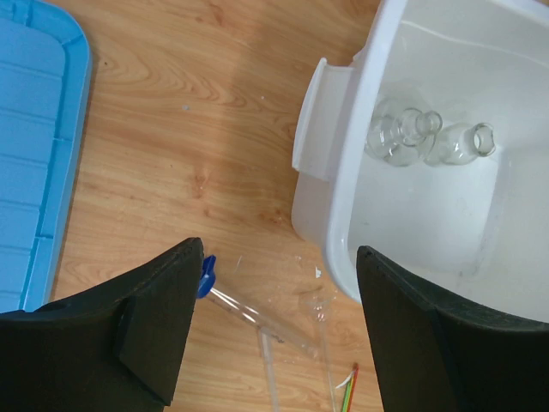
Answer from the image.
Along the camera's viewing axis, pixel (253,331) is 0.37 m out.
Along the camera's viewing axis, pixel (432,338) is 0.07 m out.
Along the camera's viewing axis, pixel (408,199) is 0.41 m out.
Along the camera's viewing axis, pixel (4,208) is 0.31 m out.
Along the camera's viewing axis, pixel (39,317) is 0.06 m out.
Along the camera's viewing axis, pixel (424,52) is 0.30 m out.
